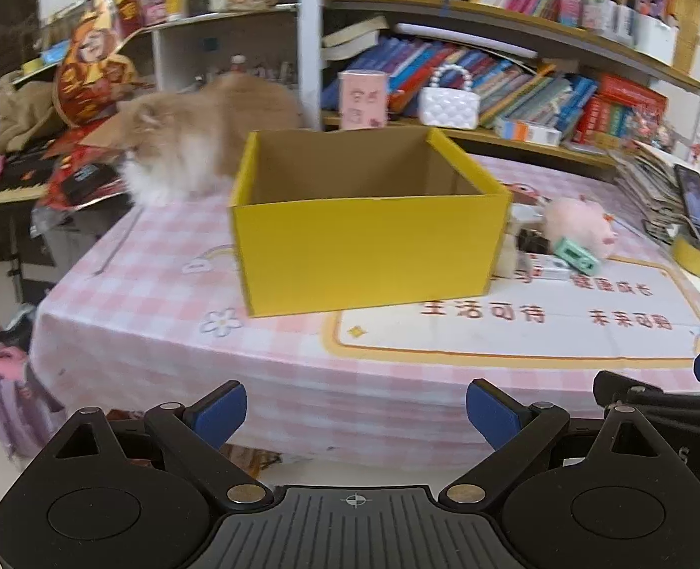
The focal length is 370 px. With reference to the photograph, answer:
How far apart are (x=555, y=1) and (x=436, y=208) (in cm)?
71.4

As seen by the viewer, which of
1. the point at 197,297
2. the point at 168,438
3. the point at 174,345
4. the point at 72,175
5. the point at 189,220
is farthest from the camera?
the point at 72,175

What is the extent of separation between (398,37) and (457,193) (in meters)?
0.525

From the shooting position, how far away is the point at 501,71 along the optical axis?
0.685 metres

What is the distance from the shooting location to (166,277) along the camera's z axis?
0.391 m

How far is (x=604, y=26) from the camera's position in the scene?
0.492 metres

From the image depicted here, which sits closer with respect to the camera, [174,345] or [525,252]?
[174,345]

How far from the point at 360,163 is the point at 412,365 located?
0.289 metres

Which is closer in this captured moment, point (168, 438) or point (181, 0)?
point (168, 438)

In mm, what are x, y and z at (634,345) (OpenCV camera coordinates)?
(309, 65, 317)

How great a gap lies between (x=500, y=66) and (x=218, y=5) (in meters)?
0.608

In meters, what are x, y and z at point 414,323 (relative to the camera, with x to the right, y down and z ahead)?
(0.060, 0.037, 0.343)

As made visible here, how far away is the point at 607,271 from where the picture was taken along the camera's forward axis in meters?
0.421

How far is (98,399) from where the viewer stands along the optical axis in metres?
0.424

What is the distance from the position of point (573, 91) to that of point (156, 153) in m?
0.865

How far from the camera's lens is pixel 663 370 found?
0.289m

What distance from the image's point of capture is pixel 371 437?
343 millimetres

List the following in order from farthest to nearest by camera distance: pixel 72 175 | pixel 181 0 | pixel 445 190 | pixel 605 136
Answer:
pixel 605 136, pixel 181 0, pixel 72 175, pixel 445 190

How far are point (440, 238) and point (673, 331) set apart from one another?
1.097 feet

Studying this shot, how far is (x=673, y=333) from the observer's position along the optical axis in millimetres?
329

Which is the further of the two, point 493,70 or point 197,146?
point 493,70

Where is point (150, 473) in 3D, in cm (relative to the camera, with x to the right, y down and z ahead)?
(-4.0, 3.7, 6.0)

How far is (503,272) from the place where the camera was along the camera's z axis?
399 mm
